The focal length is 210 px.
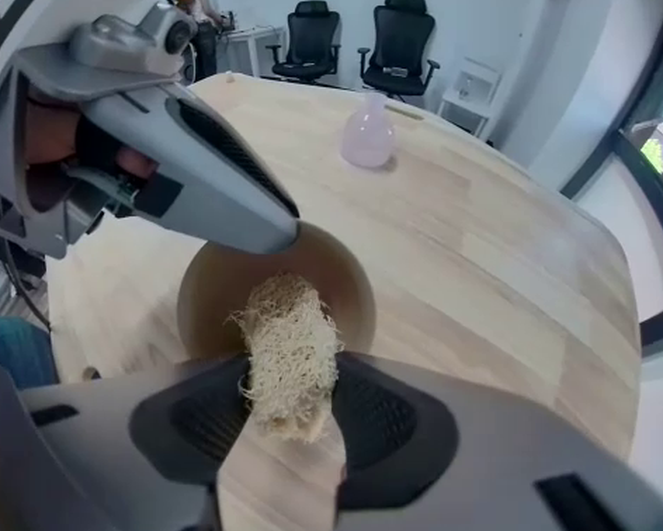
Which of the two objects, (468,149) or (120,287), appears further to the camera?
(468,149)

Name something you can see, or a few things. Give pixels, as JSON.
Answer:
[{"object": "bowl", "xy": [207, 295]}, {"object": "scrubber", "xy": [287, 351]}]

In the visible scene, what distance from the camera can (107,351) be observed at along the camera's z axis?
0.447ft

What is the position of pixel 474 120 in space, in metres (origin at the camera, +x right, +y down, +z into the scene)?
(1.404, -1.316, 1.590)

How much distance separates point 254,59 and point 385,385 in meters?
2.749

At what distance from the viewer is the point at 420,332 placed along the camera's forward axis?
186 millimetres

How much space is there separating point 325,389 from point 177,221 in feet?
0.327

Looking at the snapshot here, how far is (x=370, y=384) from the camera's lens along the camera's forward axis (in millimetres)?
81

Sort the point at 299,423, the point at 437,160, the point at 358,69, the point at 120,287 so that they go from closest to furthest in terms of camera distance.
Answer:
the point at 299,423 → the point at 120,287 → the point at 437,160 → the point at 358,69

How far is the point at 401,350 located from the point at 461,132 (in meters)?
0.465

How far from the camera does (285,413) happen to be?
86 millimetres

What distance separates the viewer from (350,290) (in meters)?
0.126

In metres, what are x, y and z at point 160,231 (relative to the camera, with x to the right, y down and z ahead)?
(-0.211, -0.041, 0.208)

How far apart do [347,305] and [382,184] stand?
20.3 cm

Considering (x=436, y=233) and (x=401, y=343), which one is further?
(x=436, y=233)

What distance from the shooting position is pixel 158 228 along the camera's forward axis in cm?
20.9

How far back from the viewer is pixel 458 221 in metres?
0.253

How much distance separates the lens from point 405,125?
36.5cm
